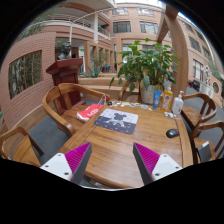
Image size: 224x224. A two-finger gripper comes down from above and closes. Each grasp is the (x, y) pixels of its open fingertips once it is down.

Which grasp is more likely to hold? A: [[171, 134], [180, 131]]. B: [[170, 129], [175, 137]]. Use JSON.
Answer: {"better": "B", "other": "finger_hits_object"}

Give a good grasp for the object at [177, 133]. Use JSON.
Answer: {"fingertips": [[167, 130], [174, 138]]}

